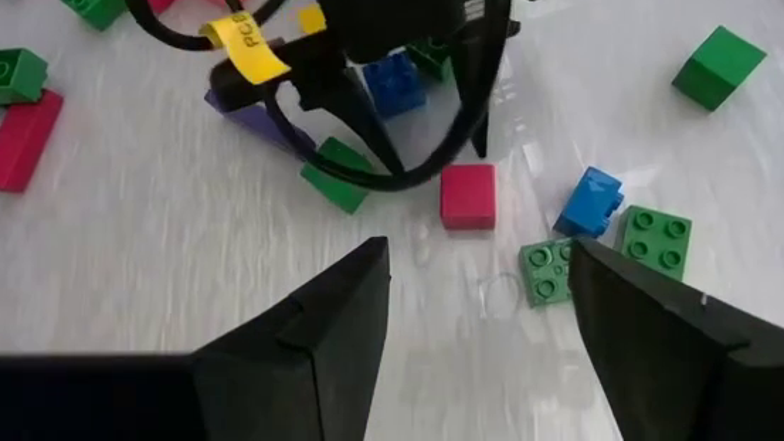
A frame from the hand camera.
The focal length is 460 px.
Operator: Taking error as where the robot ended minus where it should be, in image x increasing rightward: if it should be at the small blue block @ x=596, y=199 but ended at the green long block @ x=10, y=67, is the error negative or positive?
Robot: Negative
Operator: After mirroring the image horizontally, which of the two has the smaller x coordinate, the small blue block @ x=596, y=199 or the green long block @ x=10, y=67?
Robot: The small blue block
